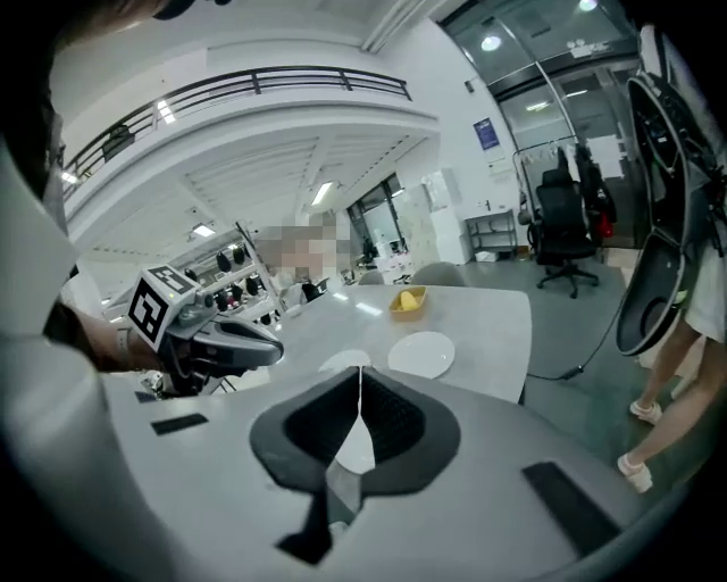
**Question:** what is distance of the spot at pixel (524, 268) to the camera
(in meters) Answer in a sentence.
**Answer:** The spot at pixel (524, 268) lies at roughly 1.83 m from the camera.

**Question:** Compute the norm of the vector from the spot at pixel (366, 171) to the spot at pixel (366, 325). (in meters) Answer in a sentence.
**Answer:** The spot at pixel (366, 171) and the spot at pixel (366, 325) are 4.53 m apart.

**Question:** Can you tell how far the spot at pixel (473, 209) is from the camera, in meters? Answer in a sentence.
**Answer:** The distance from the camera to the spot at pixel (473, 209) comes out to 2.58 m.

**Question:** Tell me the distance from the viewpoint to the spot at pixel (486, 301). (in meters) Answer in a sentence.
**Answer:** Relative to the camera, the spot at pixel (486, 301) sits at a depth of 0.45 m.

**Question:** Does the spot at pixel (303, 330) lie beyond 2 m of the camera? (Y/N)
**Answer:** N

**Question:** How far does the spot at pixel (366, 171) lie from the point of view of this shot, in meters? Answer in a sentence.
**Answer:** The distance between the lens and the spot at pixel (366, 171) is 3.94 m.

